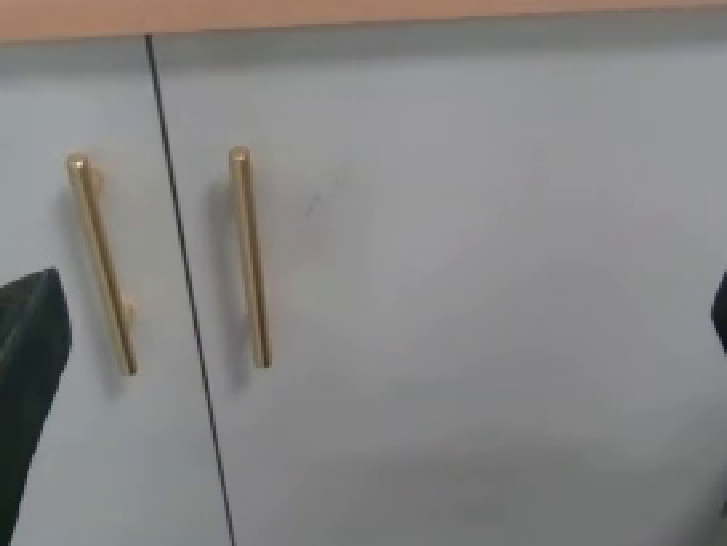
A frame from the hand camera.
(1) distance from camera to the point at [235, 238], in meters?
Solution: Close to 0.420 meters.
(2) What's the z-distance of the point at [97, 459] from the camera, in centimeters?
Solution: The point at [97, 459] sits about 50.0 centimeters away.
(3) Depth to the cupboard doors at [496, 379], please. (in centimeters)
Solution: 50.6 centimeters, roughly.
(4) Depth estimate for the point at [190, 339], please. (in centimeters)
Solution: Roughly 45.4 centimeters.
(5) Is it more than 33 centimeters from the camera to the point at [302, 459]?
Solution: Yes.
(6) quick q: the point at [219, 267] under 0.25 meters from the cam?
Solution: No.
